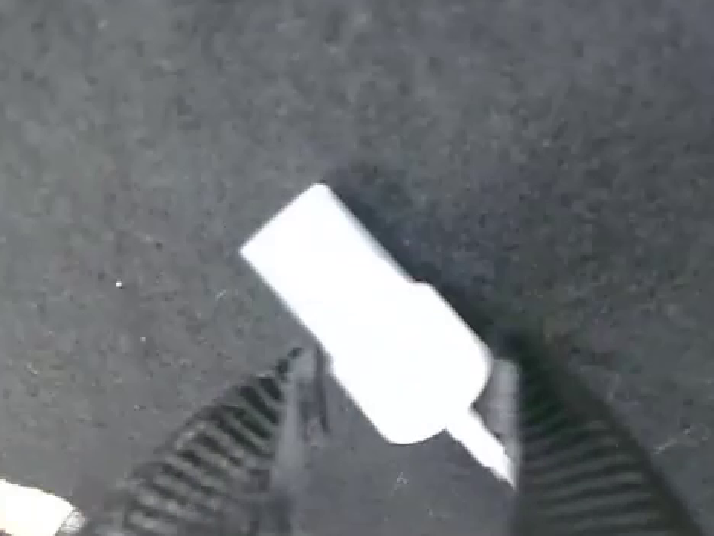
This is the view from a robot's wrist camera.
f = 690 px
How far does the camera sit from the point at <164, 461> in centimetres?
9.9 centimetres
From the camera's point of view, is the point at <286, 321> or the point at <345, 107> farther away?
the point at <286, 321>
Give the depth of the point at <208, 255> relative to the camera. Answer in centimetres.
13.5 centimetres
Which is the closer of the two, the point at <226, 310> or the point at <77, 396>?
the point at <226, 310>
